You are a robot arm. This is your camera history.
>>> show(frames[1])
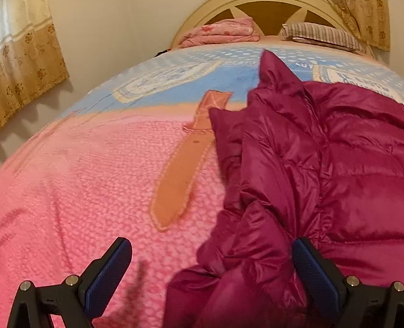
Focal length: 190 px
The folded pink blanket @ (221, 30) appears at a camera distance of 107.8 cm.
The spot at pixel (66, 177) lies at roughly 22.2 cm from the camera.
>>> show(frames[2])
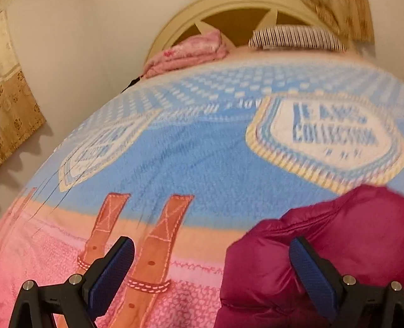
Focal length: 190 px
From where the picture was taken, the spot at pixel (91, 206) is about 29.1 cm away.
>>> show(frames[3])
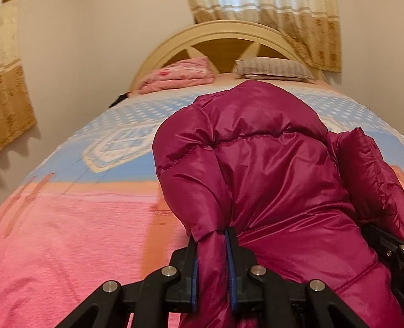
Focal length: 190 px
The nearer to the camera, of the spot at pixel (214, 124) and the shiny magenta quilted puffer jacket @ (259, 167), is the shiny magenta quilted puffer jacket @ (259, 167).
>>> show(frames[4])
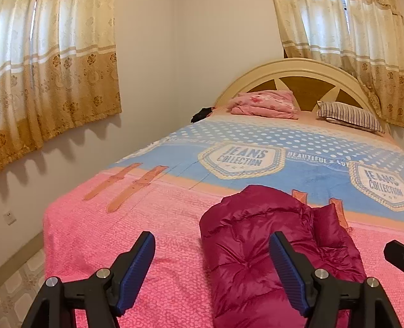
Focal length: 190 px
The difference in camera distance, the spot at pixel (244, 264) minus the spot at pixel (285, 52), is -128.5 cm.
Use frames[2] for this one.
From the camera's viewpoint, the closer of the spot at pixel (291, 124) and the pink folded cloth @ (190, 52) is the spot at pixel (291, 124).
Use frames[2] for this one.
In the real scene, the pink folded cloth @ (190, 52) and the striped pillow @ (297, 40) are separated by 65.5 cm, point to point.
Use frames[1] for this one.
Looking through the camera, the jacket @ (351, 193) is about 9.3 cm away.
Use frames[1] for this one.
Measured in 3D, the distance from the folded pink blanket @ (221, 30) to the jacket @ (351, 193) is 134.3 cm.
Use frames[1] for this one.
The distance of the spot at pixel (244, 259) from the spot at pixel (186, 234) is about 6.0 cm.
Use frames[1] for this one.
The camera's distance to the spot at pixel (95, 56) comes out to 139.6 cm.
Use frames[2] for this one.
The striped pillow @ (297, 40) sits 89.2 cm from the camera.
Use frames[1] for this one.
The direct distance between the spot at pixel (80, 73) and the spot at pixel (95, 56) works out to 23.9 cm.
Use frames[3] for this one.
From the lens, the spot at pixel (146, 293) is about 5.7 cm away.
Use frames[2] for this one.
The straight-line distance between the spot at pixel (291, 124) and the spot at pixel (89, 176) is 41.7 cm.
